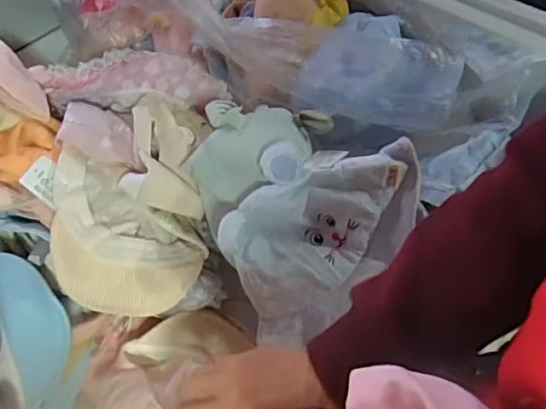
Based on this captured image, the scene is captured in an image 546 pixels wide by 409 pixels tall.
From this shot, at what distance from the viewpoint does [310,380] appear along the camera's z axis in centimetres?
41.3

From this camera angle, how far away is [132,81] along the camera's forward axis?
0.627 m

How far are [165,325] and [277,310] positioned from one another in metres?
0.116

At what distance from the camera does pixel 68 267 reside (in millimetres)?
507

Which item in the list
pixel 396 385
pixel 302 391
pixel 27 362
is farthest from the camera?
pixel 27 362

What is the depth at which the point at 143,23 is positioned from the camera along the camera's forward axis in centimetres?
72.0

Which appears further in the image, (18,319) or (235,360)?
(18,319)

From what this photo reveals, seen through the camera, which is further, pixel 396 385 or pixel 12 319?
pixel 12 319

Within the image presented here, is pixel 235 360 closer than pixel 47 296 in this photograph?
Yes

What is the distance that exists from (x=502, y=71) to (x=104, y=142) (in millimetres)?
446

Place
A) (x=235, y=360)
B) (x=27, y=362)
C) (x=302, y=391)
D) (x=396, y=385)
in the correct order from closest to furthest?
(x=396, y=385) → (x=302, y=391) → (x=235, y=360) → (x=27, y=362)

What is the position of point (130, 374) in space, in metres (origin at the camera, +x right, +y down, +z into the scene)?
(-0.135, 0.155, 0.530)

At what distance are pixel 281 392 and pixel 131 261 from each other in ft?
0.664

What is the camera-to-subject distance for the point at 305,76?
62.2 centimetres

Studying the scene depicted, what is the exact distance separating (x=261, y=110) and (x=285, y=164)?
9.5cm

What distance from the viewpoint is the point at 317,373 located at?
1.354 feet

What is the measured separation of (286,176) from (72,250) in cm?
21.3

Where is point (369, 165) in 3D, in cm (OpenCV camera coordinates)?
(9.2, -4.0, 53.6)

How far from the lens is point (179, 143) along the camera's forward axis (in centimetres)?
59.9

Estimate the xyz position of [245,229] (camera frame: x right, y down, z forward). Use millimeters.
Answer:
(-29, 22, 552)

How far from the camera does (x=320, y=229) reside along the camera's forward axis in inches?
22.48

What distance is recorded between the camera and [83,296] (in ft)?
1.690

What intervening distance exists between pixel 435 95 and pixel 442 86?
1.3cm
